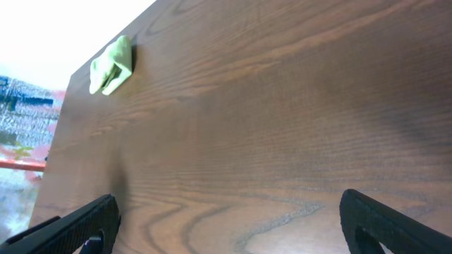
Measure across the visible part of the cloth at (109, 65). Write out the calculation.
Actual size ~ 8.1 cm
Edge pixels: (101, 56), (123, 81)
Apparent size = sqrt((123 - 101)**2 + (81 - 56)**2) = 33 px
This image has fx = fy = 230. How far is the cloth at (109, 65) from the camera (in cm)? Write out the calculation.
Depth = focal length * actual size / apparent size = 230 * 8.1 / 33 = 56.5 cm
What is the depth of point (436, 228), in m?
0.17
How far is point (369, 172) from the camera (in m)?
0.20
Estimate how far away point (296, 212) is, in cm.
23.4
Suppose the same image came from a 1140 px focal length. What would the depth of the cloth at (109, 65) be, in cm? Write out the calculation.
Depth = focal length * actual size / apparent size = 1140 * 8.1 / 33 = 279.8 cm
